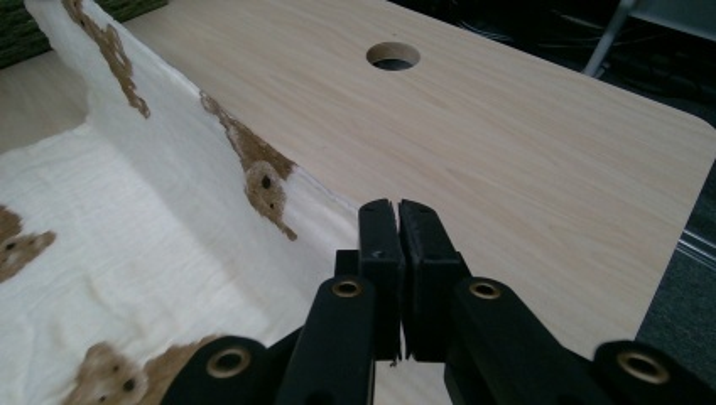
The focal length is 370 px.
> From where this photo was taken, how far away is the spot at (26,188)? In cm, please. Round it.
roughly 25 cm
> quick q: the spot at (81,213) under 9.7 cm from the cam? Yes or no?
no
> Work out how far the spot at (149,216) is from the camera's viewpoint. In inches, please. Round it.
roughly 9 in
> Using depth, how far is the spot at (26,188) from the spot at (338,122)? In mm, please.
roughly 223 mm
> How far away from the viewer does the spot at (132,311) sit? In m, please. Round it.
roughly 0.19 m
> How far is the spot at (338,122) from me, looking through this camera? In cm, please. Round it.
roughly 28 cm
